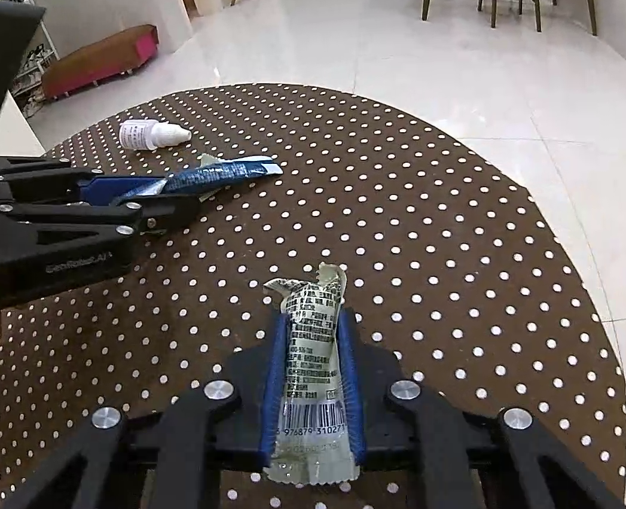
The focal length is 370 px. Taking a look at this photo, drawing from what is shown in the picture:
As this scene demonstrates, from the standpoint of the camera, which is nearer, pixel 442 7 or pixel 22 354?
pixel 22 354

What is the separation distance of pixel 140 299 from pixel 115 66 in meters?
3.083

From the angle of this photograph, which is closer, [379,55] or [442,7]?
[379,55]

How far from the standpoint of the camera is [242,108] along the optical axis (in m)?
0.267

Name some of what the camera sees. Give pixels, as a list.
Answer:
- clear printed wrapper [313,367]

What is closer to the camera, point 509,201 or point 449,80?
point 509,201

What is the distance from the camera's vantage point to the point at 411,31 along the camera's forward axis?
201.9 cm

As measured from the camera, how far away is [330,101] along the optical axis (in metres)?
0.250

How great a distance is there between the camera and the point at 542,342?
0.408ft

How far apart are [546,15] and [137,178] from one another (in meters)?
3.337

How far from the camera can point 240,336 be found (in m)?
0.151

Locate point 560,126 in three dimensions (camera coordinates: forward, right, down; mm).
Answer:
(1241, 1047, -520)

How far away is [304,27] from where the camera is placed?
7.785 ft

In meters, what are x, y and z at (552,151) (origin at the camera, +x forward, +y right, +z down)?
(1.161, 0.917, -0.378)

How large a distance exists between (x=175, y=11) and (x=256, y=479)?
3.434 m

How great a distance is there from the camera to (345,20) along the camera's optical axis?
2.346m

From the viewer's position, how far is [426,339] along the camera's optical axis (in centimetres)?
13.7
